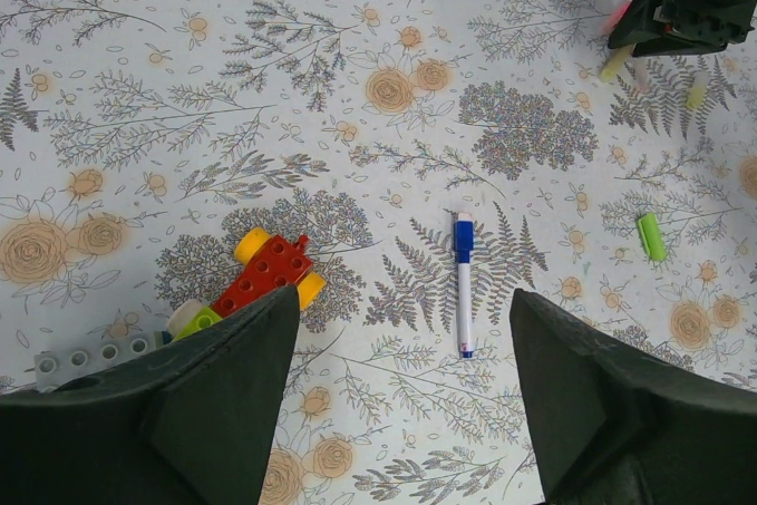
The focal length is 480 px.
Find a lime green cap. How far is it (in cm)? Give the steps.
Position in the image: (650, 238)
Edge pixels: (644, 214), (657, 261)
Apparent size = √((657 − 644)² + (261 − 214)²) = 49 px
Actual size ≈ 4.2 cm
Distance = focal length × actual size ÷ apparent size = 480 × 4.2 ÷ 49 = 41.1 cm
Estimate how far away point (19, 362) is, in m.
0.300
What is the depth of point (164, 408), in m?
0.070
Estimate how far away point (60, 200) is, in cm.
32.5
